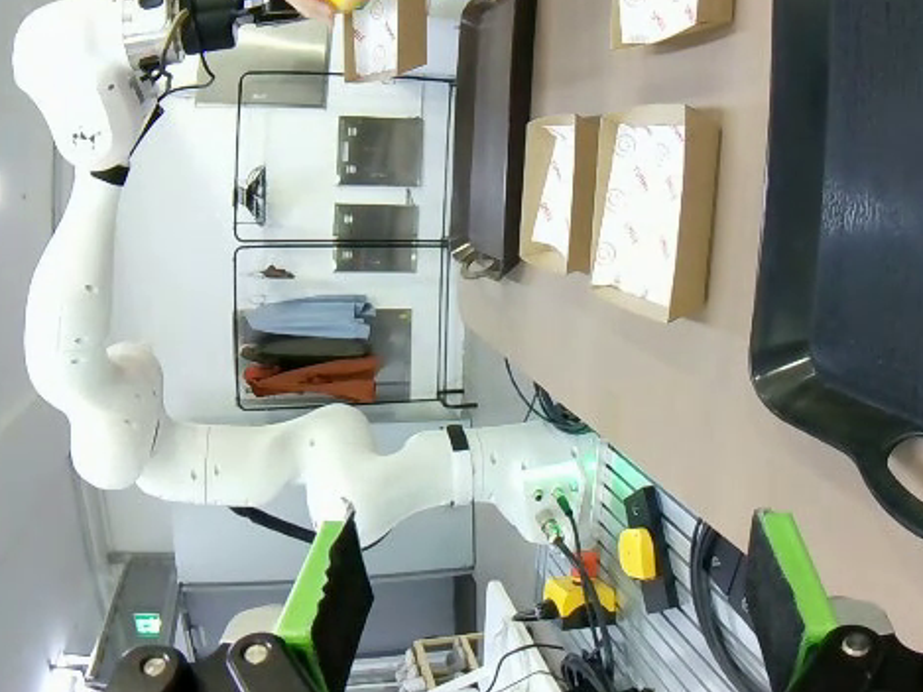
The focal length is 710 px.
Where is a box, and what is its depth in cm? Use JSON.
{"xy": [652, 232], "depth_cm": 49.2}
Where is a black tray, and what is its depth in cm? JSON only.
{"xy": [479, 199], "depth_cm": 96.9}
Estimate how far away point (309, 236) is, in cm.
395.4
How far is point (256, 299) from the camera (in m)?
3.92
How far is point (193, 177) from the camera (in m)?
3.69
